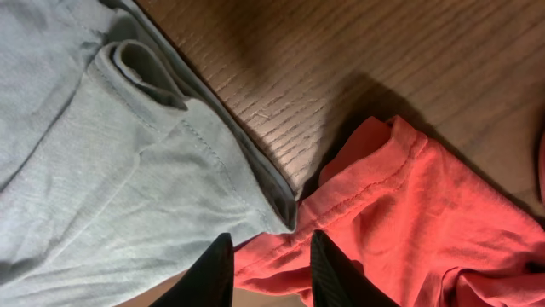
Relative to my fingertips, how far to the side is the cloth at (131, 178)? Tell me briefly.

From here, 8.2 centimeters left.

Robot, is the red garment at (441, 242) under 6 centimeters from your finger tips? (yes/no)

no

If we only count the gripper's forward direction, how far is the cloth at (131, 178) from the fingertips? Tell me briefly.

Something like 6.8 centimeters.

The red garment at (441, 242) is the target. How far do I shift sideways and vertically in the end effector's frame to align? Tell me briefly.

Move the gripper 9.6 centimeters right and 3.9 centimeters down.

